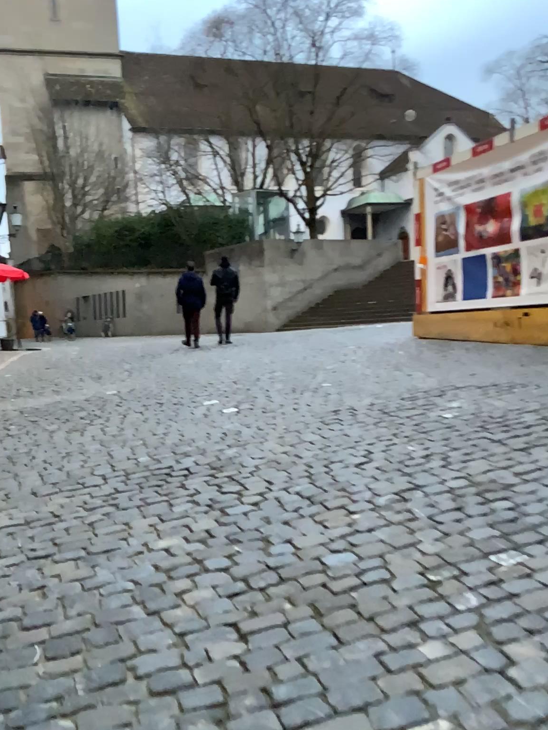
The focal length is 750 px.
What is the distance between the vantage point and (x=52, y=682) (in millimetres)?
2426

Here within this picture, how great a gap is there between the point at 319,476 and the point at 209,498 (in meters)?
0.67

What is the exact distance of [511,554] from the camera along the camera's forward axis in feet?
10.2

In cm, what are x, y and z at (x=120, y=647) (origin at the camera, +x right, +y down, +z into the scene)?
(-54, 100, 263)

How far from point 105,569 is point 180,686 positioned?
3.63ft

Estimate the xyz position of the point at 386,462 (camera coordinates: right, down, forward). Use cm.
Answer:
(68, 59, 454)

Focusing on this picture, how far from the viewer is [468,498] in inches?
150

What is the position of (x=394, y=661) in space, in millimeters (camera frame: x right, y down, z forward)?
(381, 944, 2375)

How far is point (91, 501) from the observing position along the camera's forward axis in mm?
4383

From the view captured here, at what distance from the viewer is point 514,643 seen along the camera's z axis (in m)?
2.41

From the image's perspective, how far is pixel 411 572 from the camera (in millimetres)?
3025

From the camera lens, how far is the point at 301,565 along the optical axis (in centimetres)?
319

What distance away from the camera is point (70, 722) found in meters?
2.20

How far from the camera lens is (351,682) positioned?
228 centimetres
